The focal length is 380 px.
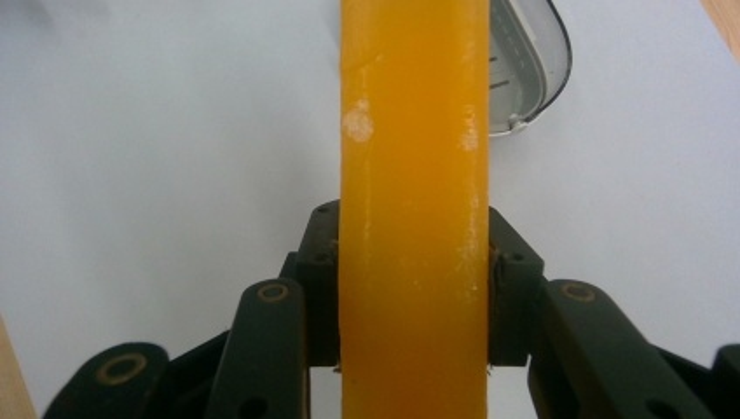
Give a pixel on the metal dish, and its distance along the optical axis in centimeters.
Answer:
(524, 70), 21.0 centimeters

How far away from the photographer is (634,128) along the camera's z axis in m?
0.259

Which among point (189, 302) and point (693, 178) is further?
point (693, 178)

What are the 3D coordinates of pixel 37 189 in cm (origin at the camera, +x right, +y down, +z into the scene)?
(-19.5, -1.2, 22.1)

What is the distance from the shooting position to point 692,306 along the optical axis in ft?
0.805

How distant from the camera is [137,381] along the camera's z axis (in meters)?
0.053

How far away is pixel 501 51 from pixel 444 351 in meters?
0.196

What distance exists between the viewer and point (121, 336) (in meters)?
0.215

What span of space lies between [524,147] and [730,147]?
0.151m

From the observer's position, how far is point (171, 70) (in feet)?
0.779

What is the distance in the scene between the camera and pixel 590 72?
0.262m

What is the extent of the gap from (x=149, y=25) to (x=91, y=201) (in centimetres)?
11.7

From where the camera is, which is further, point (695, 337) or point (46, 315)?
point (695, 337)

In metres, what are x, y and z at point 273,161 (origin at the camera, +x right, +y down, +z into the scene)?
(-0.059, -0.029, 0.235)

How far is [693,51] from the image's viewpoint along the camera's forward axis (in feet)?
0.894

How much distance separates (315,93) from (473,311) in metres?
0.202

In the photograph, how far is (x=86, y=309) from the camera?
215 mm

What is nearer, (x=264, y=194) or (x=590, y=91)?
(x=264, y=194)
